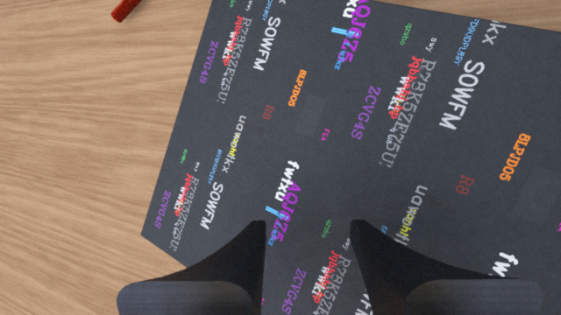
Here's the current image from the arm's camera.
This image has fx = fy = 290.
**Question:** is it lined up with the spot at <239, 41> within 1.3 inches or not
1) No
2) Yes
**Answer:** 1) No

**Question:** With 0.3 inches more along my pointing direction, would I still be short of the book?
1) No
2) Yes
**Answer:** 2) Yes

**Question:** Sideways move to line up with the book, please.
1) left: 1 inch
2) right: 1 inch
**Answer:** 2) right: 1 inch

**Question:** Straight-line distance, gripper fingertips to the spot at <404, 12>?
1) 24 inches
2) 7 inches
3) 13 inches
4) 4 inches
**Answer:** 4) 4 inches

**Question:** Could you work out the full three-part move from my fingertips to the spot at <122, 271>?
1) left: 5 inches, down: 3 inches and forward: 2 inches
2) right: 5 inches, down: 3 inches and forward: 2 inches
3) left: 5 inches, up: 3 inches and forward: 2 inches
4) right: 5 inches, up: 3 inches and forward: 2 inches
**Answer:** 1) left: 5 inches, down: 3 inches and forward: 2 inches

